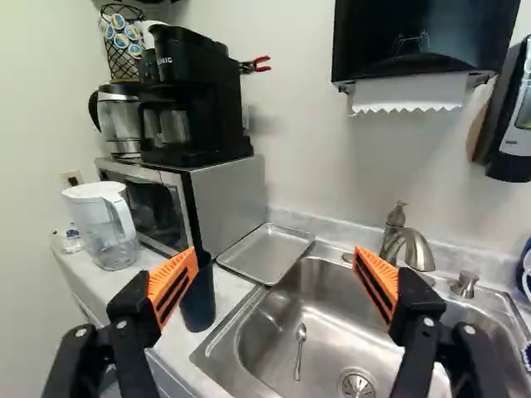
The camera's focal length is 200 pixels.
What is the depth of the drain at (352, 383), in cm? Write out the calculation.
Physical span ≈ 8.4 cm
Edge pixels: (338, 383), (372, 383)
Apparent span = 372 − 338 = 34 px
Depth = focal length × physical span / apparent span = 200 × 8.4 / 34 = 49.4 cm
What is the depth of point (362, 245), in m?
0.691
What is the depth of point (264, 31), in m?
0.652
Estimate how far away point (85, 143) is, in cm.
77.1
